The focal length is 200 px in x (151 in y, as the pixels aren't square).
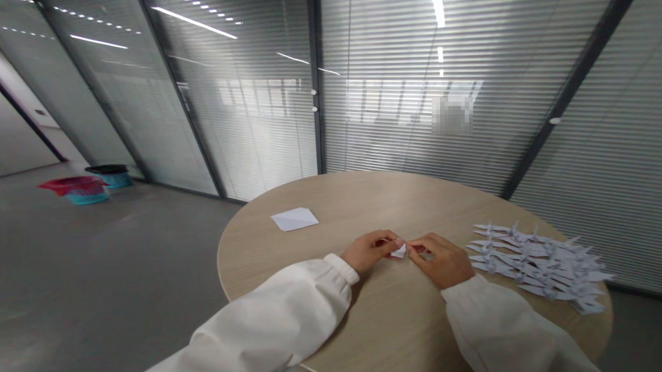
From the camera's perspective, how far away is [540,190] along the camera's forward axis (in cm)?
88.3

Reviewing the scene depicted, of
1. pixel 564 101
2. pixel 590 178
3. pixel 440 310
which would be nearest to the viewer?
pixel 440 310

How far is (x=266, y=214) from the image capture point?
560mm

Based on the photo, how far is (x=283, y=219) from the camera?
53.3 cm

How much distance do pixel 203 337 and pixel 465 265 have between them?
33.2 centimetres

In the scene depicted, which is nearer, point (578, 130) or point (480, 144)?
point (578, 130)

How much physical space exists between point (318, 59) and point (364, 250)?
4.019ft

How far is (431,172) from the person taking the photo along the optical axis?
112.8cm

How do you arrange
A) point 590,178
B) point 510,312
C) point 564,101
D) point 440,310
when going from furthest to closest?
1. point 590,178
2. point 564,101
3. point 440,310
4. point 510,312

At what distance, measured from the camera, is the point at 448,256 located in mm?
258

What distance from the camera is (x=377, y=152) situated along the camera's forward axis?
1.20m

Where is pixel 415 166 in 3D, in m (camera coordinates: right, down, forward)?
(0.509, -0.154, 1.156)

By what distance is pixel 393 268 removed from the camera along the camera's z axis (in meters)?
0.36

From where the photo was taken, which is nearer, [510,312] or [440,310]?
[510,312]

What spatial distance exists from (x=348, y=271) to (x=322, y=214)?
28.5cm

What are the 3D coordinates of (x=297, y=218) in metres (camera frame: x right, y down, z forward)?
(-0.083, 0.111, 0.530)

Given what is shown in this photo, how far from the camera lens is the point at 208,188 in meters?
2.23

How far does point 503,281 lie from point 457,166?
3.023ft

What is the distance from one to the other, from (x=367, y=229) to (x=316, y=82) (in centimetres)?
108.5

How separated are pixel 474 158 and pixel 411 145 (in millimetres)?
358

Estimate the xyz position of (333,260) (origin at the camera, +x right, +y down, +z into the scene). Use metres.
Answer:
(0.005, 0.147, 0.297)

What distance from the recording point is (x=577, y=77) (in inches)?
25.55
